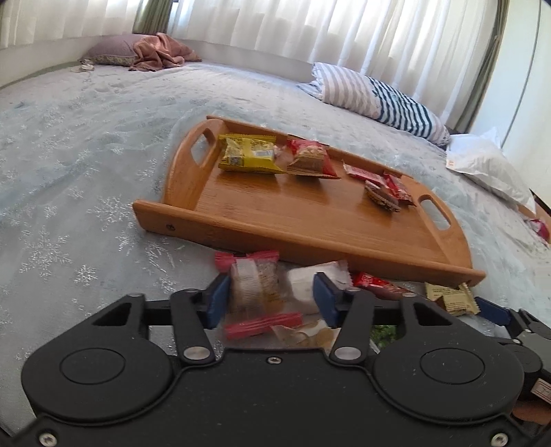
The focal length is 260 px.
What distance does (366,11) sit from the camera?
117.7cm

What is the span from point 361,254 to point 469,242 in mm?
280

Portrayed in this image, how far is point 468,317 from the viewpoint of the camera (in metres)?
0.20

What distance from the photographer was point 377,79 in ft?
4.79

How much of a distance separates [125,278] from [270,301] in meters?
0.09

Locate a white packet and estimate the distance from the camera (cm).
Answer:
[303,285], 15.3 cm

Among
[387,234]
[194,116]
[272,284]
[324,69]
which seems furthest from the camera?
[324,69]

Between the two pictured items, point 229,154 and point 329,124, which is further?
point 329,124

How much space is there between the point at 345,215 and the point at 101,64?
1.25 meters

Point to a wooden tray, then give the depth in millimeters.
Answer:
[303,220], 247 millimeters

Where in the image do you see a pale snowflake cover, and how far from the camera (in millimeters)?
(76, 179), 192 millimeters

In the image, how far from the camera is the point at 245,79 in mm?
1006

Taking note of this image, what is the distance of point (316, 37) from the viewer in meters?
1.33

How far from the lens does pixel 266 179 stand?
0.29m

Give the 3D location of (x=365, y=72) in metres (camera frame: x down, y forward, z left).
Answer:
(-0.944, 1.419, -0.595)

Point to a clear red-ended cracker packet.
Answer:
(253, 287)

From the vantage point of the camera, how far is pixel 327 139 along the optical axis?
0.51 m

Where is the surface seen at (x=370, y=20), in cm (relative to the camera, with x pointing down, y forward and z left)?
(-126.5, 121.5, -61.8)

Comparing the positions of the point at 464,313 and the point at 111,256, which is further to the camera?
the point at 464,313

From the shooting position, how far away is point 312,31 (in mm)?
1309

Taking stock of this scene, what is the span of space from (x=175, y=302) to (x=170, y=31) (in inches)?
71.63
